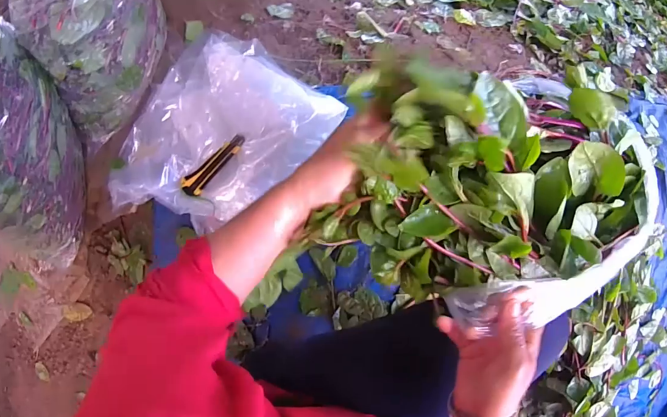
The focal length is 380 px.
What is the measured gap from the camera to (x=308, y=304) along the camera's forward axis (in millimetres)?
722

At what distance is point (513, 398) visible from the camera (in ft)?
0.835

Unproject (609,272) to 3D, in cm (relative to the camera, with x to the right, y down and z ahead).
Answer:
(26.7, 6.8, 28.9)

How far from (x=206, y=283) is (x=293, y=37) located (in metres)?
0.662

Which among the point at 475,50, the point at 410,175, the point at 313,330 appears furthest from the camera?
the point at 475,50

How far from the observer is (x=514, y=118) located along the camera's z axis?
0.302m

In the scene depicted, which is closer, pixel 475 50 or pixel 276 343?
pixel 276 343

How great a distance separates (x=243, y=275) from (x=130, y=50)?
0.459 m

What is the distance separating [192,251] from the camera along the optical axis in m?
0.315

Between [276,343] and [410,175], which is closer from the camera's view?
[410,175]

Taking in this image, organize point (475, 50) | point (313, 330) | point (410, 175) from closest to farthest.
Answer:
point (410, 175) < point (313, 330) < point (475, 50)

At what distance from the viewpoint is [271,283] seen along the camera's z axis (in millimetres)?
377

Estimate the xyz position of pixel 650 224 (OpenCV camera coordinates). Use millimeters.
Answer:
(375, 27, 327)

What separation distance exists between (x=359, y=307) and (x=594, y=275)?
496mm

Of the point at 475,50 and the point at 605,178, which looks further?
the point at 475,50

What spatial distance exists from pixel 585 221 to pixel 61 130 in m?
0.815

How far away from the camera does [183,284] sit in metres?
0.303

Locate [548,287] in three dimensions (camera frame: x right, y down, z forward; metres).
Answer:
(0.186, 0.072, 0.284)

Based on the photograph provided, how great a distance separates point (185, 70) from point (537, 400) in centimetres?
108.2

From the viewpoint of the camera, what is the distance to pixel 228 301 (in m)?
0.314

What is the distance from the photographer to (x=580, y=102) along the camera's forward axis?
310mm

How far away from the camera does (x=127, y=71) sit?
1.836ft

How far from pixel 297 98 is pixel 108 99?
14.63 inches
